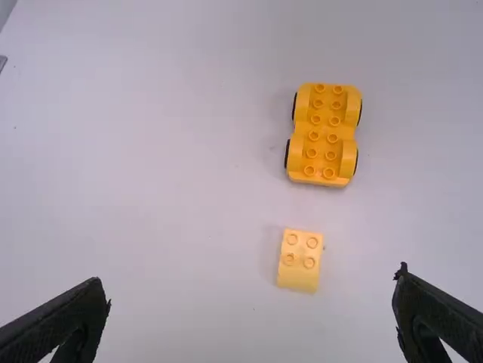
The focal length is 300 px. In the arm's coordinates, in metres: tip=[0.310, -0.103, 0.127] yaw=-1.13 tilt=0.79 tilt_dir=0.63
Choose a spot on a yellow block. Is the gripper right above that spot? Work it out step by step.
Yellow block: pixel (299, 265)
Going straight down, the gripper lands at: (284, 285)
Offset right in the image ~ 0.012 m
Offset up in the image ~ 0.016 m
Image right, in the arm's axes = (cos(yaw), sin(yaw)) = (cos(-1.13), sin(-1.13)) = (0.427, -0.904)
Image up, in the arm's axes = (-sin(yaw), cos(yaw)) = (0.904, 0.427)
Move = offset right * image right + offset up * image up = 0.012 * (0.427, -0.904) + 0.016 * (0.904, 0.427) = (0.020, -0.004) m
Goal = tip + move = (0.310, -0.103) + (0.020, -0.004) = (0.330, -0.107) m
Distance to move = sqrt(0.020**2 + (-0.004)**2) = 0.02040 m
Lined up (within 0.02 m)? 0.02040 >= 0.02, so no
